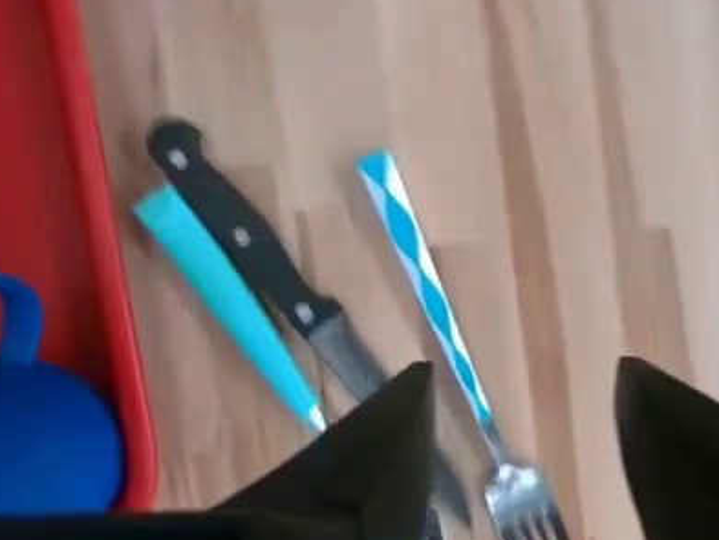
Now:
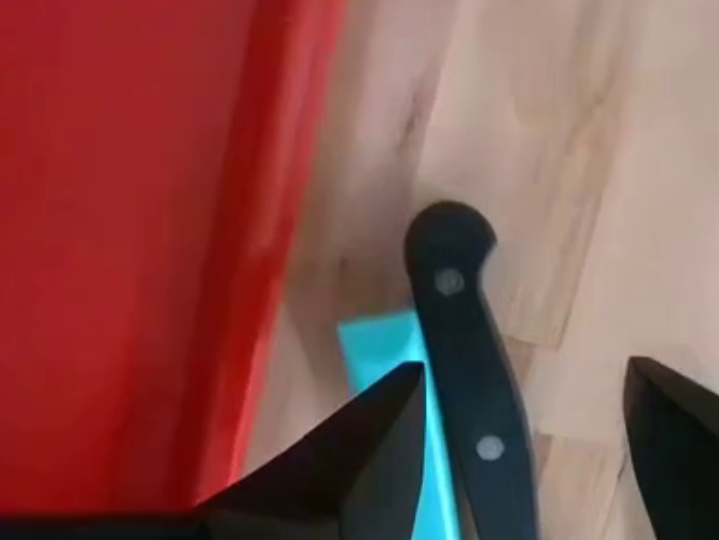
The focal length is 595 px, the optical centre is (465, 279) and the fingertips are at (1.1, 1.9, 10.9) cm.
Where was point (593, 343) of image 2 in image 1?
[302, 141]
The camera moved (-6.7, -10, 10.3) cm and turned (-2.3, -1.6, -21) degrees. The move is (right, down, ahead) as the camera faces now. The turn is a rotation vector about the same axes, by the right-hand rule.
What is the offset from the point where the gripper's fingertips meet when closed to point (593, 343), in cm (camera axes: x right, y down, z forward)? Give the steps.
Same point in image 1: (302, 141)
Lens distortion: small
Corrected for the turn = (302, 141) rotated by (2.3, 1.6, 21) degrees = (382, 70)
Parallax in y = 70 - 343 = -273 px
Pixels from centre = 70 - 279 = -209 px
Depth = (focal length * move down - pixels from centre * move ahead) / parallax = (595 * (-10) - (-209) * 10.3) / (-273) = (-5950 - (-2152.7)) / (-273) = -3797.3 / (-273) = 13.9 cm
Right of the camera = (x - centre x) * depth / focal length = (593 - 465) * 13.9 / 595 = 3.0 cm
Down from the camera = (y - centre y) * depth / focal length = (343 - 279) * 13.9 / 595 = 1.5 cm
Offset = (right, down, depth) - fingertips = (3.0, 1.5, 13.9) - (1.1, 1.9, 10.9) = (1.9, -0.4, 3.0) cm
Between the fingers? no
